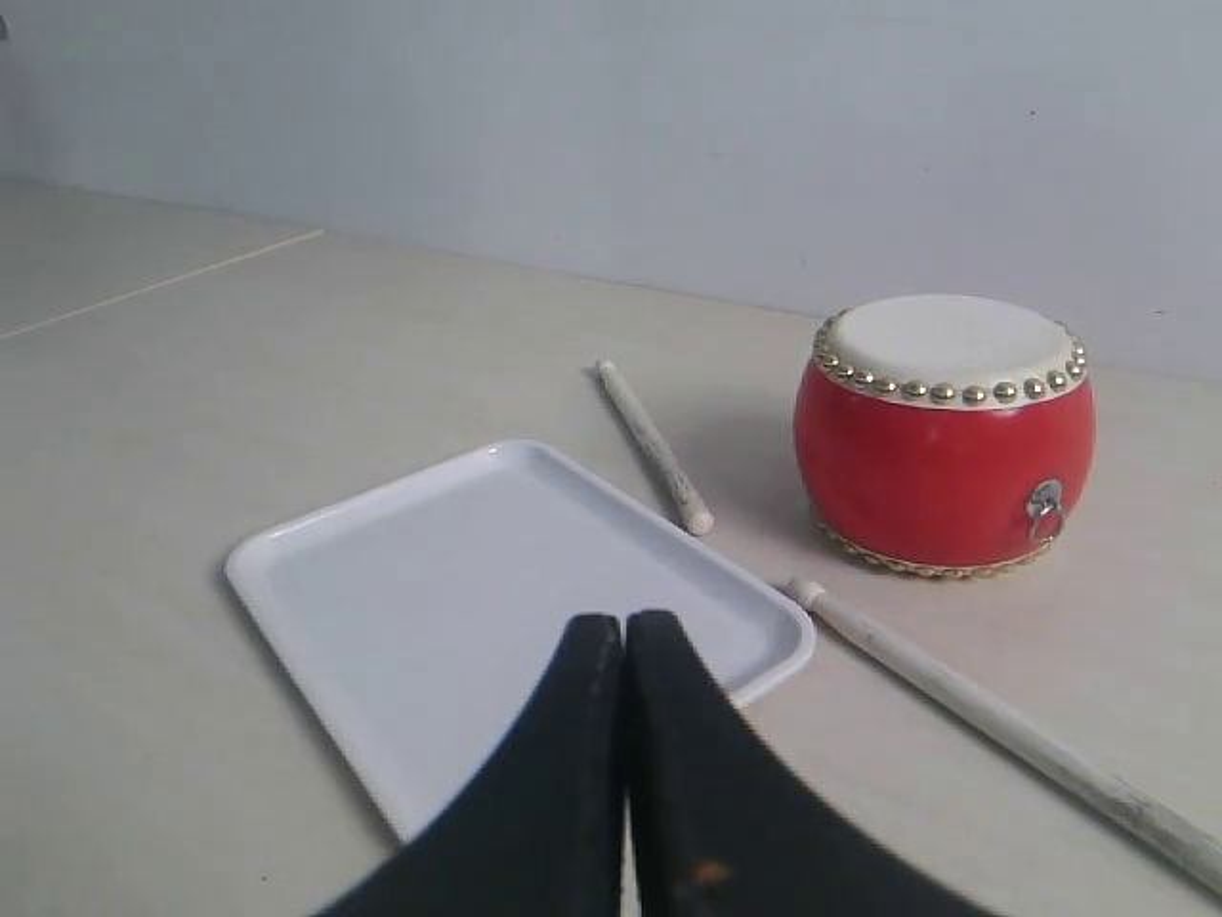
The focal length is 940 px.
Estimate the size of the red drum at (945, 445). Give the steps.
Actual size ≈ 14.5 cm
Edge pixels: (945, 295), (945, 575)
Size in the image = 575 - 295 = 280 px
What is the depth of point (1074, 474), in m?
0.430
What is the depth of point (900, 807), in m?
0.342
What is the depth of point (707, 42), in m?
0.726
